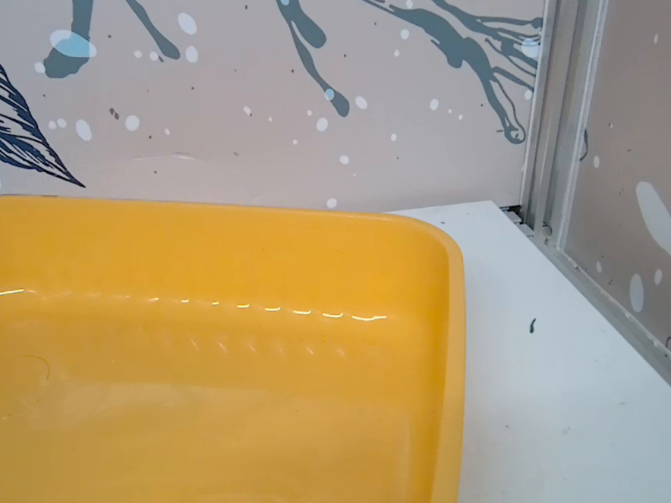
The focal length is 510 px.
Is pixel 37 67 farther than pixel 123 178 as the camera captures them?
No

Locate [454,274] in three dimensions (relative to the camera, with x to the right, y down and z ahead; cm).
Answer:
(6.2, 1.2, 25.6)

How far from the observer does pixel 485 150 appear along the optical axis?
20.07 inches

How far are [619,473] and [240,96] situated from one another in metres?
0.393

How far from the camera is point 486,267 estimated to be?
15.79 inches

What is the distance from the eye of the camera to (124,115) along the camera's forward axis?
46.4 centimetres

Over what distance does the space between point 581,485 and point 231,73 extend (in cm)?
39.2

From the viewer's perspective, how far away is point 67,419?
0.287 meters

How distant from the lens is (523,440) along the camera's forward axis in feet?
0.818

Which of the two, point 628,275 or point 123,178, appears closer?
point 628,275

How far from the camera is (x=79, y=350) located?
1.104 ft

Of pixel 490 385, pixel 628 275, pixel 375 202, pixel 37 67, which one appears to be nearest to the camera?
pixel 490 385

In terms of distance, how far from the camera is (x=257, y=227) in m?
0.342

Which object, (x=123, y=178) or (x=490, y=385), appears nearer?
(x=490, y=385)

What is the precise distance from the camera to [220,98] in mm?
466

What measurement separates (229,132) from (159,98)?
2.32 inches

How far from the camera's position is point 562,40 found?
451 millimetres

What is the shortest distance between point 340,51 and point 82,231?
24.6 centimetres

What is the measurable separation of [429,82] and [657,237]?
9.13 inches

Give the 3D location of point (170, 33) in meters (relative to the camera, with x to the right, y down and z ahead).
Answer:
(-0.126, -0.157, 0.443)

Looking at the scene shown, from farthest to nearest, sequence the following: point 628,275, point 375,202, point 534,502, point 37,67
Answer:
point 375,202 > point 37,67 > point 628,275 > point 534,502

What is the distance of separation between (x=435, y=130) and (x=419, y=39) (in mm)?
75

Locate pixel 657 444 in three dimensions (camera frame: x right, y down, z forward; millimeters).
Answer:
(167, 93, 239)
